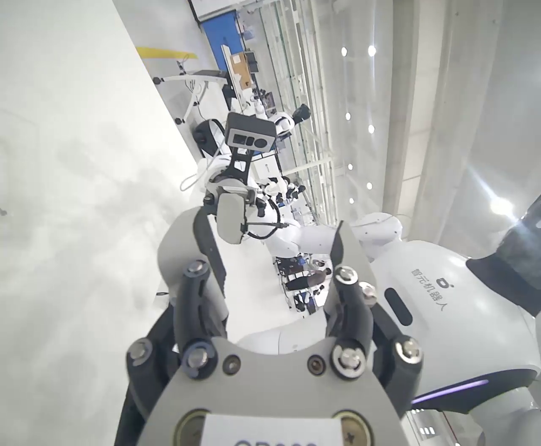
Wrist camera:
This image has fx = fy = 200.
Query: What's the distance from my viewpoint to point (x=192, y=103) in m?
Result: approximately 2.31 m
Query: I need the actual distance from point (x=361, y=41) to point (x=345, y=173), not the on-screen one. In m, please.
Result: approximately 2.98 m
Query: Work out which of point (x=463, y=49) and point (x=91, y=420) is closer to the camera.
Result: point (x=91, y=420)
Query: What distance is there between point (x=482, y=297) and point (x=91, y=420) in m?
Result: approximately 0.55 m
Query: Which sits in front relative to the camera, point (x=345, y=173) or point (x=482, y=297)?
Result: point (x=482, y=297)
